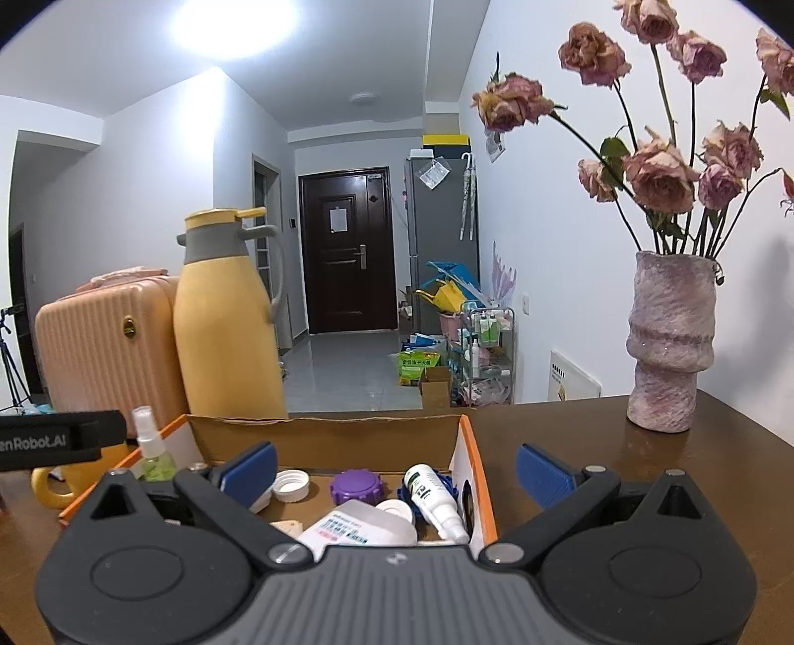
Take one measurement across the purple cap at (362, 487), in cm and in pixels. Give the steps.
Physical size ≈ 5.4 cm
Edge pixels: (329, 487), (385, 487)
Size in the image = 385 - 329 = 56 px
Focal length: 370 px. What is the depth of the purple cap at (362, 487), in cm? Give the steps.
Distance from the camera = focal length × physical size / size in the image = 370 × 5.4 / 56 = 35.7 cm
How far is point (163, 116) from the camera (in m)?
2.091
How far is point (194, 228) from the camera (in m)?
0.391
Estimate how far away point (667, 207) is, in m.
0.244
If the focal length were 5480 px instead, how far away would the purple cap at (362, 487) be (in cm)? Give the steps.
Distance from the camera = focal length × physical size / size in the image = 5480 × 5.4 / 56 = 528.4 cm
